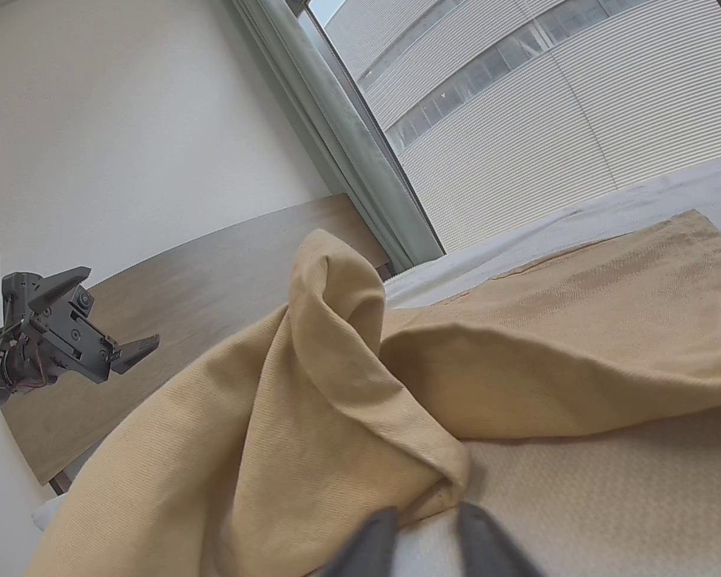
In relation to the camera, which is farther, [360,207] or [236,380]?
[360,207]

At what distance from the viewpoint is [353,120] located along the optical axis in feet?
4.167

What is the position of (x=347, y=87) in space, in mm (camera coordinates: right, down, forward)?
(-90, -922, 1339)

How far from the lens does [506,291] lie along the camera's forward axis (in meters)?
0.232

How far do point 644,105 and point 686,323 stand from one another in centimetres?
104.2

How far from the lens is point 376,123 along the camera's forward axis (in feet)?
4.492

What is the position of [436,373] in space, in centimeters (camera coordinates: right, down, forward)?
(2.7, 3.0, 10.4)

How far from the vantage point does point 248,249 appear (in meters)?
1.133

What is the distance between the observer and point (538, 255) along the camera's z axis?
31.8 cm

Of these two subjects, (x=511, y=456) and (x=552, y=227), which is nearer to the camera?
(x=511, y=456)

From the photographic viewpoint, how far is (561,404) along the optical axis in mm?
70

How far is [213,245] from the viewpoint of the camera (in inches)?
42.35

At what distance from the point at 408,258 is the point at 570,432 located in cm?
130.5

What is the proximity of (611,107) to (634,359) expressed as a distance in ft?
3.490

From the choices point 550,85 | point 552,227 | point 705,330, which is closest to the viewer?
point 705,330

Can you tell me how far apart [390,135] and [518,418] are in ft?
4.831

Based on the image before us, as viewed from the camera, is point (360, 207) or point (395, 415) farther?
point (360, 207)

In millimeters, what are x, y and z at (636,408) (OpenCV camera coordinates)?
(66, 27, 51)

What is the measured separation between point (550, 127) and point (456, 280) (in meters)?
0.812

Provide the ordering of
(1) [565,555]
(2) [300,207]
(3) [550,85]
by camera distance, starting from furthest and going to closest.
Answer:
(2) [300,207]
(3) [550,85]
(1) [565,555]

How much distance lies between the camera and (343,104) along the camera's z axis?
1271 mm

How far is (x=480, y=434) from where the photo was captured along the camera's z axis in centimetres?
9.4
